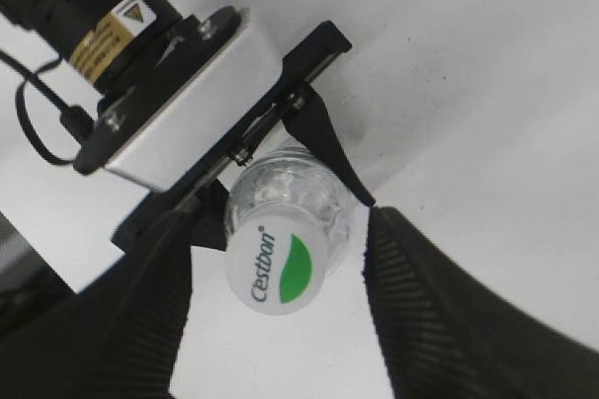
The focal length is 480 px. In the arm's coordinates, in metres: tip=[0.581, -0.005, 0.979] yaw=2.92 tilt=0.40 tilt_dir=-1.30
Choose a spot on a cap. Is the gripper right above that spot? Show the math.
Cap: at (275, 268)
Going straight down, the gripper lands at: (304, 207)
Offset right in the image ≈ -0.008 m
Offset up in the image ≈ -0.019 m
Image right, in the arm's axes = (cos(yaw), sin(yaw)) = (cos(2.92), sin(2.92)) = (-0.976, 0.220)
Image up, in the arm's axes = (-sin(yaw), cos(yaw)) = (-0.220, -0.976)
Move = offset right × image right + offset up × image up = -0.008 × (-0.976, 0.220) + (-0.019) × (-0.220, -0.976) = (0.012, 0.017) m
Goal = tip + move = (0.581, -0.005) + (0.012, 0.017) = (0.593, 0.012) m
Distance to move = √(0.012² + 0.017²) = 0.021 m
Lined up (within 0.02 m)? 0.021 ≥ 0.02, so no
